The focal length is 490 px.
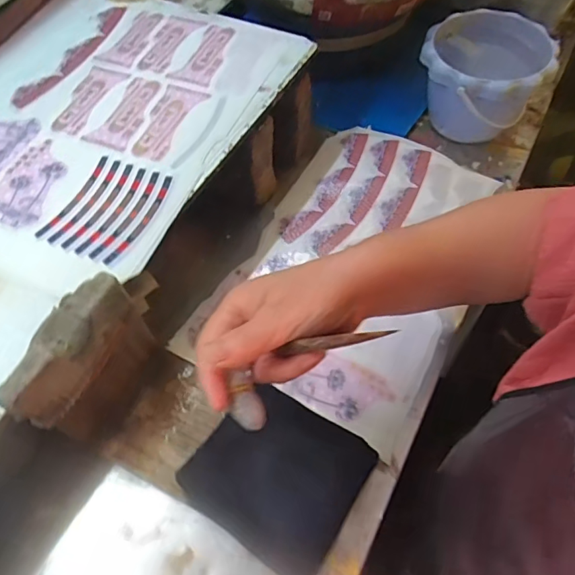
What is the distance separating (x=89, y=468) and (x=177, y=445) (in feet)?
0.279

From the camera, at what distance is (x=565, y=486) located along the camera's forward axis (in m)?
0.248

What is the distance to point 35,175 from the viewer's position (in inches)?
19.75

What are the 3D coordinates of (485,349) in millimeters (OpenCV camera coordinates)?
(337, 105, 829)

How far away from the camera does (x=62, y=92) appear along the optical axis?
0.574 meters

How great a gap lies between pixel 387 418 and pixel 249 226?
0.281 meters

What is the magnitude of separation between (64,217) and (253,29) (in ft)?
1.087

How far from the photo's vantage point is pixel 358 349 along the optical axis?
1.705 ft

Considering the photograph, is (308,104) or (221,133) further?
(308,104)

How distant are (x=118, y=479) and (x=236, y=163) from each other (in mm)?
348

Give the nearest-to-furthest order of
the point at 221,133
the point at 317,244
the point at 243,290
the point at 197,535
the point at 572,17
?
the point at 243,290
the point at 197,535
the point at 221,133
the point at 317,244
the point at 572,17

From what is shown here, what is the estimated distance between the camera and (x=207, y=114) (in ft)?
1.729

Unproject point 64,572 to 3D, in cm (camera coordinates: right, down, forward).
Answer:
(-19.2, 24.5, 42.2)

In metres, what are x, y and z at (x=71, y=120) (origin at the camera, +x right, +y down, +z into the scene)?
(-0.238, -0.184, 0.541)

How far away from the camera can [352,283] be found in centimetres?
32.8

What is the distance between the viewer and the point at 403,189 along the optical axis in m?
0.617

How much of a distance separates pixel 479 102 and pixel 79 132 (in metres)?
0.459

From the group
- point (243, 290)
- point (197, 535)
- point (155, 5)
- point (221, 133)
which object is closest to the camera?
point (243, 290)

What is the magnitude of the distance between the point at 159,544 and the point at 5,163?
0.406 metres

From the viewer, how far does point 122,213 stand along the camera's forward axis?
0.459 m

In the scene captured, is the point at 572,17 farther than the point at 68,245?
Yes

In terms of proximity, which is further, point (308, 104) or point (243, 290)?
point (308, 104)

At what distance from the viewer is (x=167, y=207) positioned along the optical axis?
0.465 meters
